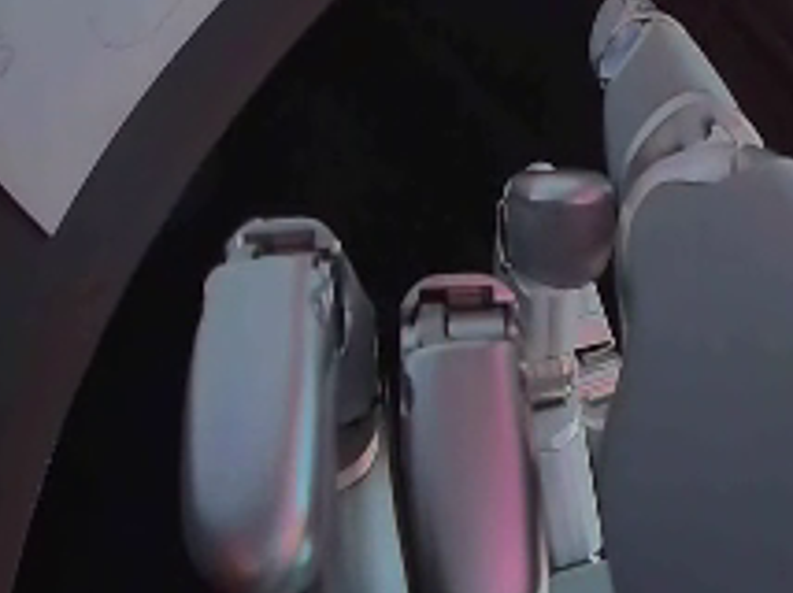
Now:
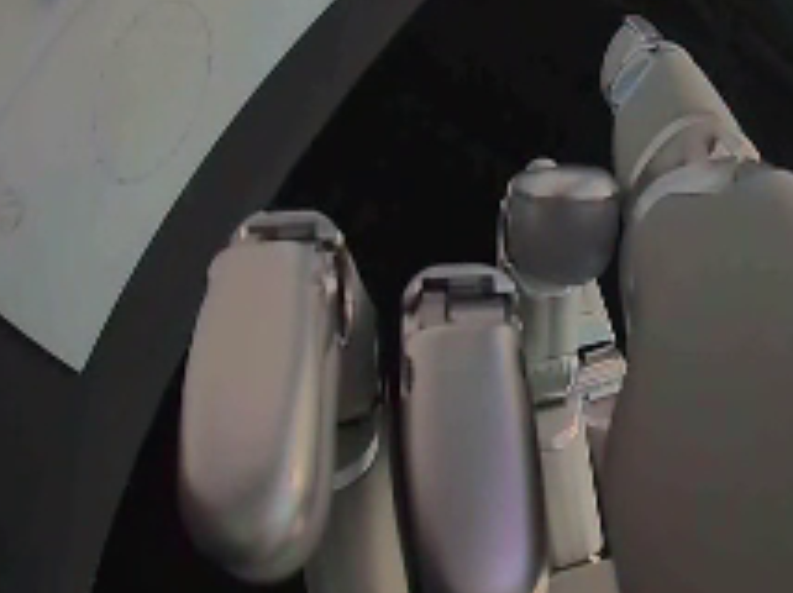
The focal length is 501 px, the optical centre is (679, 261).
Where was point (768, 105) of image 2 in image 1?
[755, 70]
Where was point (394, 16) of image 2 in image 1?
out of view
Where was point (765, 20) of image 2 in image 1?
out of view
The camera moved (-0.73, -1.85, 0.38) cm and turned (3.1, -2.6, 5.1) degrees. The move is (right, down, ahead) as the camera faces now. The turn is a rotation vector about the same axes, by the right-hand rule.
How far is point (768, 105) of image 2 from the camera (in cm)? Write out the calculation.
Match in image 1: (755, 70)
Lens distortion: too large to triangulate
Depth by eye ≈ 98.3 cm
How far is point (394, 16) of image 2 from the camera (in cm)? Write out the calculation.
Match in image 1: out of view, so can't triangulate
Depth by eye ≈ 33.1 cm
